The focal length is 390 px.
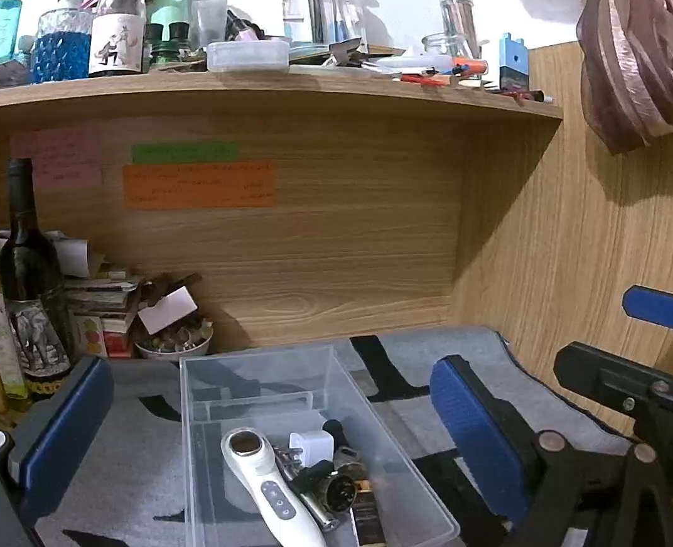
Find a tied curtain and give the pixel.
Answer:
[643,32]

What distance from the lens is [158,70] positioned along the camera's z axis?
0.265 m

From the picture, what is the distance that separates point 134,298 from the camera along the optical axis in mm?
437

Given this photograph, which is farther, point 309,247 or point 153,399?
point 309,247

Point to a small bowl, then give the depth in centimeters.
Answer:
[176, 343], 44.2 centimeters

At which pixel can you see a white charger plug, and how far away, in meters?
(311, 447), 0.317 meters

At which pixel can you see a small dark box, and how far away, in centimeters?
(370, 525), 25.9 centimeters

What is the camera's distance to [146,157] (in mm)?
451

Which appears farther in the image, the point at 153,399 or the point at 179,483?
the point at 153,399

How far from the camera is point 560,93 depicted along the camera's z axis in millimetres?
384

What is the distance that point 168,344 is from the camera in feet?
1.444

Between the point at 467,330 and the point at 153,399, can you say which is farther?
the point at 467,330

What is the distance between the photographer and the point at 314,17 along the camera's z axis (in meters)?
0.427

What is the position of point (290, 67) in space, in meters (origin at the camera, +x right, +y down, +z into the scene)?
(-0.033, -0.170, 0.284)

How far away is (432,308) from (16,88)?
67.1cm

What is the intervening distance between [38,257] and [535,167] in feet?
1.942

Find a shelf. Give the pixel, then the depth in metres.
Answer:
(210, 92), 0.285 metres

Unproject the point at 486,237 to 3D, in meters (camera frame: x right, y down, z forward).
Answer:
(0.239, -0.053, 0.572)

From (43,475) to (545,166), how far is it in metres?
0.539

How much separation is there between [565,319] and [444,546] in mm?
312

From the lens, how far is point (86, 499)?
240 mm

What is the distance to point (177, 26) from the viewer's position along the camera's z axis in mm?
313

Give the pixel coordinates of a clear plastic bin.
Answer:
(379, 459)
